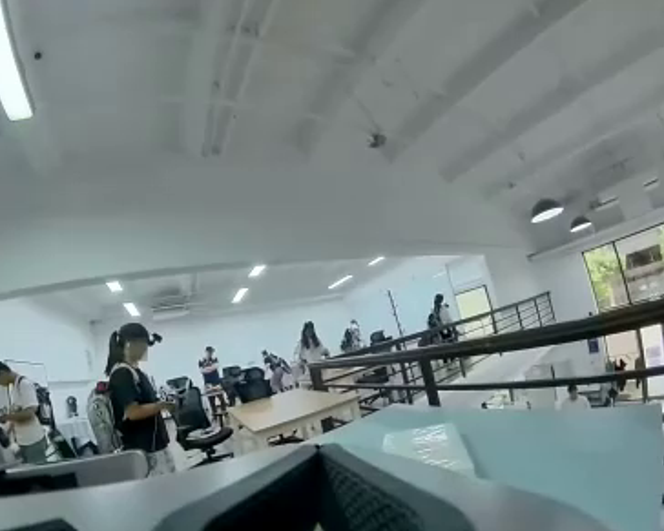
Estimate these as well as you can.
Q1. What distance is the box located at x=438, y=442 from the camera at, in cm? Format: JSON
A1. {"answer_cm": 68}

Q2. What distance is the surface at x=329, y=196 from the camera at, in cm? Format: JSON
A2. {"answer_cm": 360}

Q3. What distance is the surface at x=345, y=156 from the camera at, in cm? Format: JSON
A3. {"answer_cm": 397}

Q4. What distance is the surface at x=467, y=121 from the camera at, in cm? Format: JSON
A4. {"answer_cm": 375}

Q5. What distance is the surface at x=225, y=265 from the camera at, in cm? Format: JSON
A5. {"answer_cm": 266}

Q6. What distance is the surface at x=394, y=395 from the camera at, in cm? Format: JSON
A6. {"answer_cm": 342}

